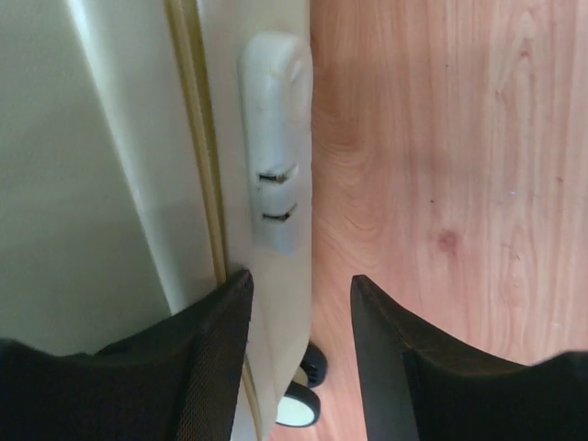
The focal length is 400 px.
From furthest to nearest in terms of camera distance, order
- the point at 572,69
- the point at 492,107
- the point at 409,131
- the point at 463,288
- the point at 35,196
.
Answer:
1. the point at 463,288
2. the point at 409,131
3. the point at 492,107
4. the point at 572,69
5. the point at 35,196

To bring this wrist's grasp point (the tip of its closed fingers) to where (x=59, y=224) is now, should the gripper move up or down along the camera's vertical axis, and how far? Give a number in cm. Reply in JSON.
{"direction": "up", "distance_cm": 1.9}

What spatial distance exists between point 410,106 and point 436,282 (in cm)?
10.9

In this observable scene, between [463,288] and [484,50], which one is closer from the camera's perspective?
[484,50]

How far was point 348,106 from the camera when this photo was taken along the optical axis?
0.667ft

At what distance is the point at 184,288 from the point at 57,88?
7.3cm

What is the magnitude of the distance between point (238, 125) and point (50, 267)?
6.9 cm

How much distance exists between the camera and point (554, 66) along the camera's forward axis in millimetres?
155

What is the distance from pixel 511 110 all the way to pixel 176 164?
0.467ft

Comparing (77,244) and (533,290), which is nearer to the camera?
(77,244)

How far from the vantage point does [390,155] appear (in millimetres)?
207

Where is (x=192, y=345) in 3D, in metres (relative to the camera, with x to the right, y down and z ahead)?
(-0.022, 0.028, 0.087)

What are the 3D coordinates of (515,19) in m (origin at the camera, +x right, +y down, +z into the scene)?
(0.086, -0.078, 0.152)

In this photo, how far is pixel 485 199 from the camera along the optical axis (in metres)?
0.197

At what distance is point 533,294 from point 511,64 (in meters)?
0.124

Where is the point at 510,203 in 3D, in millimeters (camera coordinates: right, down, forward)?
(106, -8, 192)

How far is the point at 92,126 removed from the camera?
0.323 ft

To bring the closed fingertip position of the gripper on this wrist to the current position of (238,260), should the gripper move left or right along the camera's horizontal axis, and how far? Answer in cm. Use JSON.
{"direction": "left", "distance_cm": 2.3}

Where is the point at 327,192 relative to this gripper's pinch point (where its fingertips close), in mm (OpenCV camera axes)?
(19, -37, 89)

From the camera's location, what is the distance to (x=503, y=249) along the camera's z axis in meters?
0.207

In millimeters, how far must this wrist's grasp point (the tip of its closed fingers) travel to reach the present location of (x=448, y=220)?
106

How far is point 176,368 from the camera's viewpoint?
7.8cm

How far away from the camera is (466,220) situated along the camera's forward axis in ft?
0.683

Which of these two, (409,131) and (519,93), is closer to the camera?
(519,93)

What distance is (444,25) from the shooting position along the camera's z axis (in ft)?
0.540

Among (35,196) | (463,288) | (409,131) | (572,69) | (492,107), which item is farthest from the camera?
(463,288)

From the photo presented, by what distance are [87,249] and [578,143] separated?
0.623 feet
